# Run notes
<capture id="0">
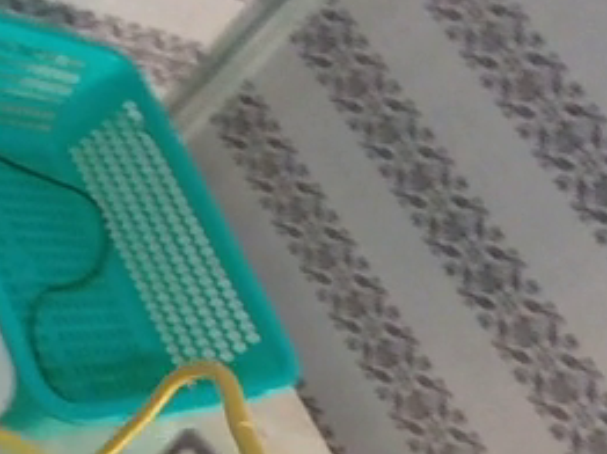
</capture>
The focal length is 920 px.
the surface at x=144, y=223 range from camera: 78.8 cm
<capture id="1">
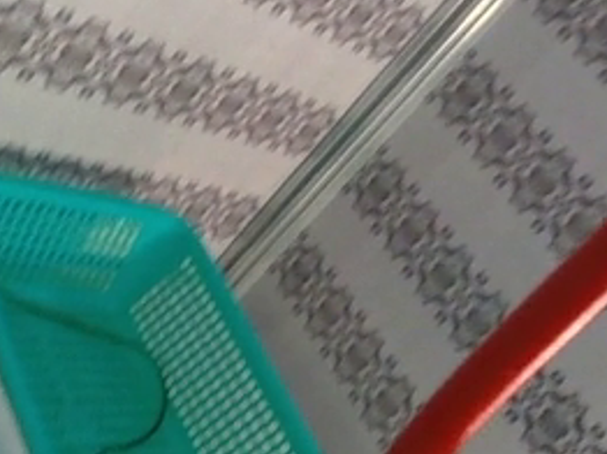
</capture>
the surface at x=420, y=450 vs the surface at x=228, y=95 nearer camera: the surface at x=420, y=450
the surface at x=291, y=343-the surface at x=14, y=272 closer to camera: the surface at x=14, y=272
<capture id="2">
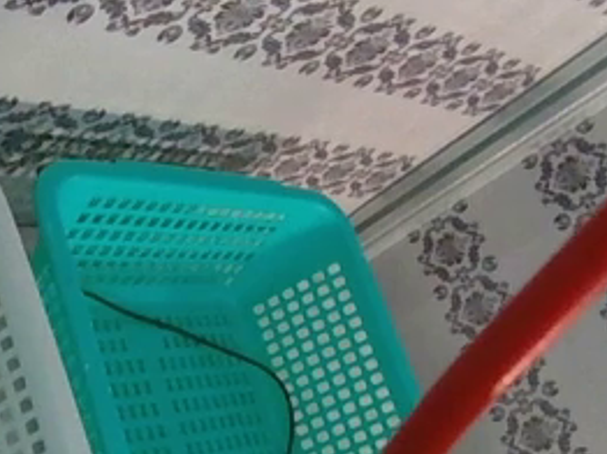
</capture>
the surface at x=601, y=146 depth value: 74.1 cm
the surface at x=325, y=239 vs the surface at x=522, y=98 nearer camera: the surface at x=325, y=239
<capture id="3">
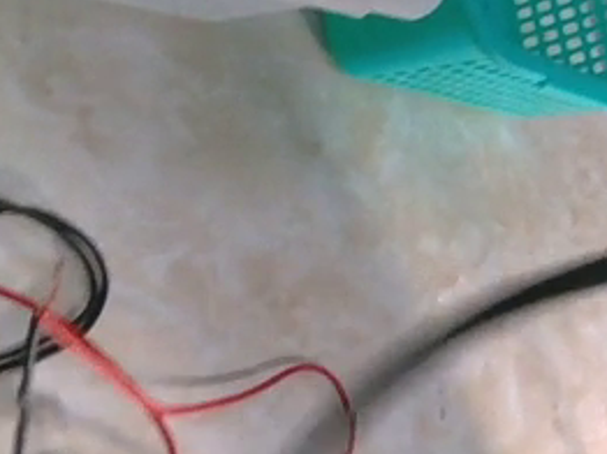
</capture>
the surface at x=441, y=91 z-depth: 52.2 cm
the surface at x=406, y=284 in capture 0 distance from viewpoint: 89.7 cm
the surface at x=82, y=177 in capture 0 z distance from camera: 82.4 cm
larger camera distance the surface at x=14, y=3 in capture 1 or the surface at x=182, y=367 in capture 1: the surface at x=182, y=367 in capture 1
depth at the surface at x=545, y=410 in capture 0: 81.9 cm
